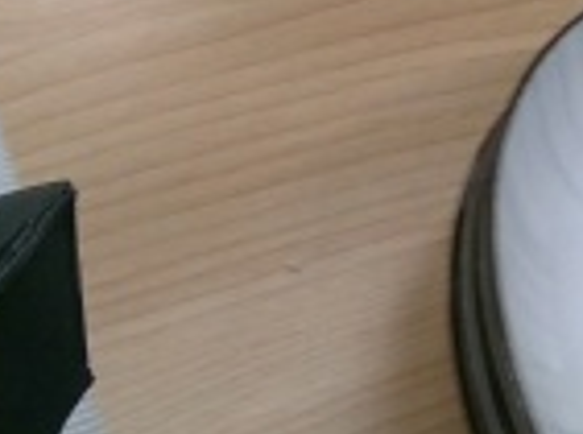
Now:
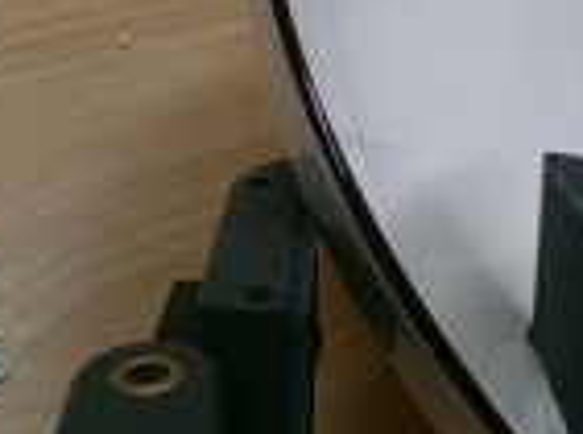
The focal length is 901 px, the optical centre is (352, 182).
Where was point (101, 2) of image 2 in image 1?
[273, 224]
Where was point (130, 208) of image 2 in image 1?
out of view
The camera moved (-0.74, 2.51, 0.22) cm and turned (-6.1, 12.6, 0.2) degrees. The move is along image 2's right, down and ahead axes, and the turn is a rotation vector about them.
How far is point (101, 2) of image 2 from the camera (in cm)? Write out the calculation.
In image 1: (273, 224)
Lens distortion: small
Corrected for the turn = (273, 224) rotated by (6.1, -12.6, -0.2) degrees = (66, 128)
Parallax in y = 128 - 2 = 126 px
Pixels from centre = 128 - 182 = -54 px
Depth = (focal length × move down - pixels from centre × move ahead) / parallax = (901 × 2.51 - (-54) × 0.22) / 126 = (2261.51 - (-11.88)) / 126 = 2273.39 / 126 = 18.0 cm
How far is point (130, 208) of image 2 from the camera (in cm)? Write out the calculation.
In image 1: out of view, so can't triangulate
Depth ≈ 15.6 cm
